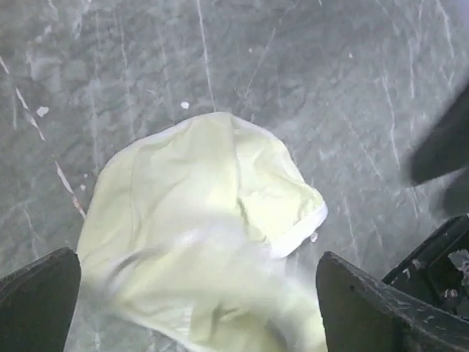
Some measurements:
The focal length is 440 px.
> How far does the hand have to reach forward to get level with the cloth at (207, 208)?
12.2 cm
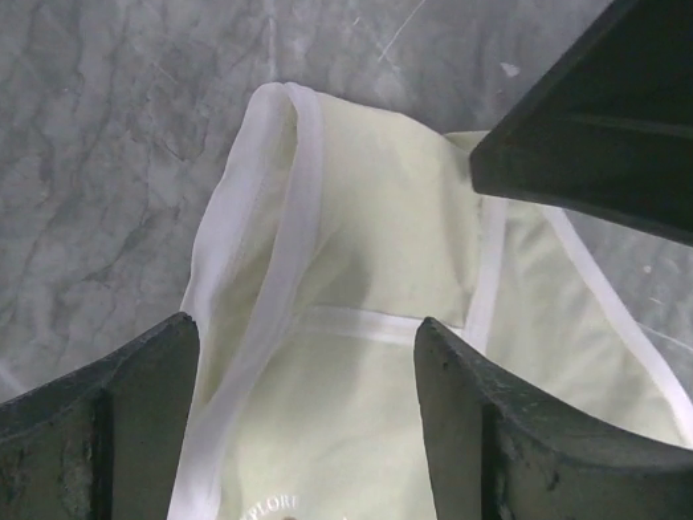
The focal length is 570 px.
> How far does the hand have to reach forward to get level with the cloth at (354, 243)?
3.6 cm
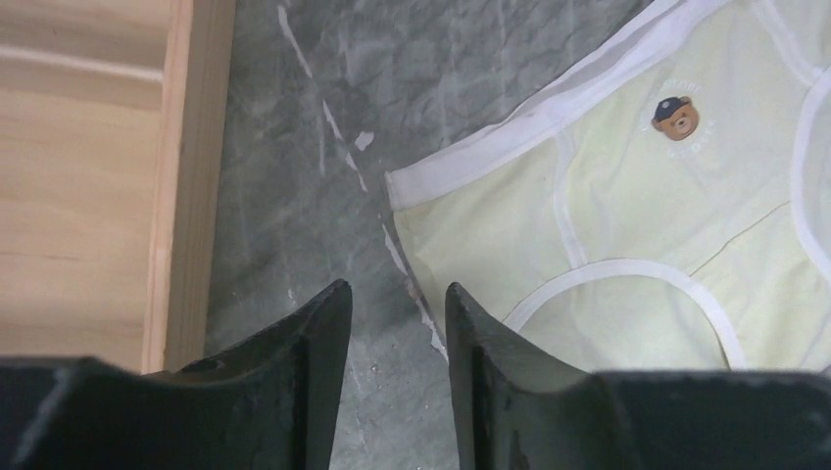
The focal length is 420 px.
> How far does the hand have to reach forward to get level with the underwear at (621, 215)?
6.0 cm
